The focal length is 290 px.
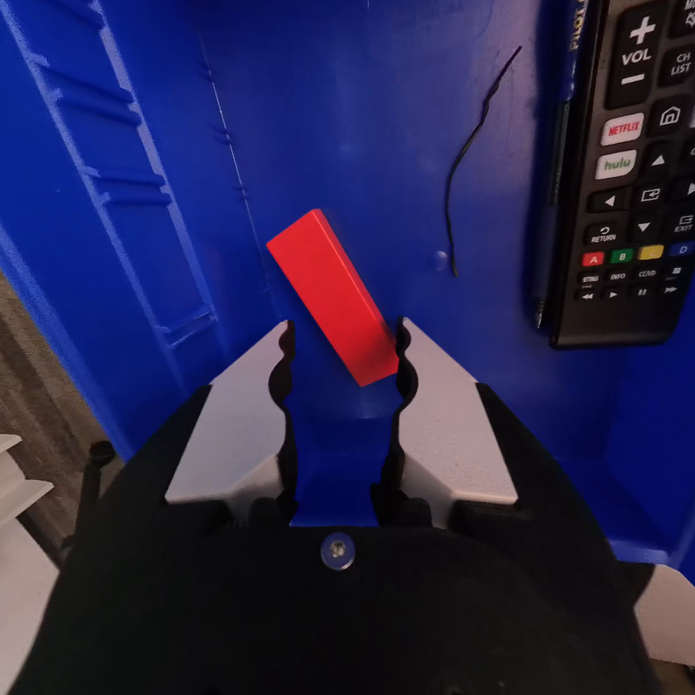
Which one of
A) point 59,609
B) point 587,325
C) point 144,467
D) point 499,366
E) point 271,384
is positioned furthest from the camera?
point 499,366

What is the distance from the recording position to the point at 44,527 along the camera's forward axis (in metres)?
1.95

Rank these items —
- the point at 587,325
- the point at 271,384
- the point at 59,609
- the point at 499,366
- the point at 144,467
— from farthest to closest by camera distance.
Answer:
the point at 499,366, the point at 587,325, the point at 271,384, the point at 144,467, the point at 59,609

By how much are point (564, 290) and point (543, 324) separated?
0.02 meters

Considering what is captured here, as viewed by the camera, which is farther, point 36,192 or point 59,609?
point 36,192

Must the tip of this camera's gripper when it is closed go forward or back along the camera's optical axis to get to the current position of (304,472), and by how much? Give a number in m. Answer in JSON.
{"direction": "forward", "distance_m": 0.045}

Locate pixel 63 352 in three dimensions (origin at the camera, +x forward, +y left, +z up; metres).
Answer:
(0.075, 0.073, -0.001)

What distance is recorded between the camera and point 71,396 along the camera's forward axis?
1.34 meters

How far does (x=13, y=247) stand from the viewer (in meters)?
0.07

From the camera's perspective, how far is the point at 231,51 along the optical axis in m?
0.12

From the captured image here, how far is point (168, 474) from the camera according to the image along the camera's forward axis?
0.07 m

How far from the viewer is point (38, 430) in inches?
59.33

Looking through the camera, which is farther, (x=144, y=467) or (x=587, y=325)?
(x=587, y=325)

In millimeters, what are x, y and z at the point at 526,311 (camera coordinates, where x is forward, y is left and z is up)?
(147, -90, 18)

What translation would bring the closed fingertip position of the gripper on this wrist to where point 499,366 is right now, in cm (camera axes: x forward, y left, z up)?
(0.9, -8.5, -2.5)

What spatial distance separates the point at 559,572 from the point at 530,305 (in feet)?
0.41

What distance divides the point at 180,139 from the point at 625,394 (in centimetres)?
23.3

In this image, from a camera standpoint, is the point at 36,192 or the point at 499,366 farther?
the point at 499,366

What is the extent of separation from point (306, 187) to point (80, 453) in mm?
2053

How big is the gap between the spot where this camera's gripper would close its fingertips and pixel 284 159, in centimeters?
8.1

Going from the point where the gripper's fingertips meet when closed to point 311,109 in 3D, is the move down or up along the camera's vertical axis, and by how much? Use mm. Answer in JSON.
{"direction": "up", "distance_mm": 89}

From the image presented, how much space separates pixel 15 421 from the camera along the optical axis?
150.8 centimetres

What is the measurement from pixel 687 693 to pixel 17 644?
3083 mm

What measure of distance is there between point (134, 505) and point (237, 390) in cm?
3.7

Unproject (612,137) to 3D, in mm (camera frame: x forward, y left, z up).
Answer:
(98, -89, 71)

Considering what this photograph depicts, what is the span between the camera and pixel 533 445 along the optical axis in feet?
0.24

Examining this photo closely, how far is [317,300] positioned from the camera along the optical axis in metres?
0.15
